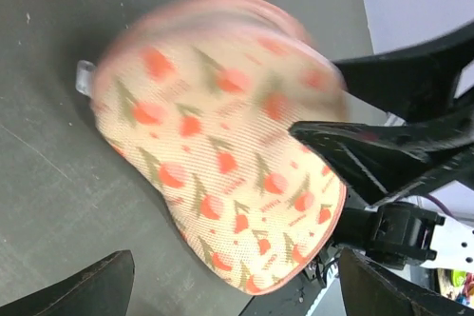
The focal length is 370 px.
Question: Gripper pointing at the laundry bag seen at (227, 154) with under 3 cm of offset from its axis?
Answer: No.

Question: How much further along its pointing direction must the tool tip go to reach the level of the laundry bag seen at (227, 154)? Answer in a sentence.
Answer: Along the gripper's pointing direction, the laundry bag seen at (227, 154) lies ahead of the fingertips by 15.4 cm.

